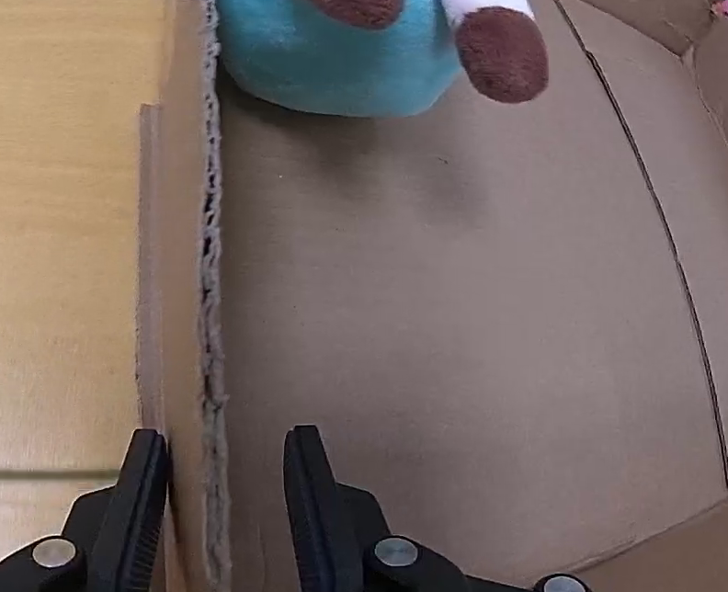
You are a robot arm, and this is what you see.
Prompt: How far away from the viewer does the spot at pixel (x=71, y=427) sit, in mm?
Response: I'd say 125 mm.

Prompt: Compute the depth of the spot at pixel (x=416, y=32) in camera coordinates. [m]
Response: The spot at pixel (x=416, y=32) sits about 0.131 m away.

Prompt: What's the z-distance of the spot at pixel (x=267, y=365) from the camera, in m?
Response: 0.146 m from the camera.

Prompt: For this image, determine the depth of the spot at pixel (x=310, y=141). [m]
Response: The camera is 0.183 m from the spot at pixel (x=310, y=141).

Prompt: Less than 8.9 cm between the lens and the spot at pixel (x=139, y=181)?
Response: no

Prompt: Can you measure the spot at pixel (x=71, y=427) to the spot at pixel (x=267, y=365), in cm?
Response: roughly 5.4 cm

